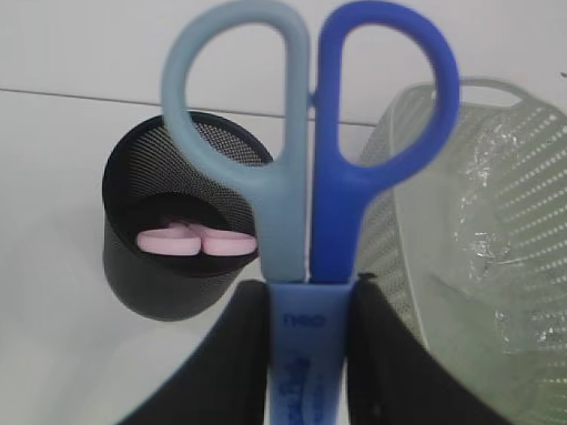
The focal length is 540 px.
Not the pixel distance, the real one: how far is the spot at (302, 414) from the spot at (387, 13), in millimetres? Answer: Best guess: 85mm.
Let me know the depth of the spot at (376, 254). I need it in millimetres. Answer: 311mm or so.
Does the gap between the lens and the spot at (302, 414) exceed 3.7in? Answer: Yes.
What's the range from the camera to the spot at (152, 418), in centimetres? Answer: Roughly 7.2cm from the viewpoint.
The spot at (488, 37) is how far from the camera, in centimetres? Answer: Approximately 49.4cm.
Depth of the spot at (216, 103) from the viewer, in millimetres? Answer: I'd say 381mm.
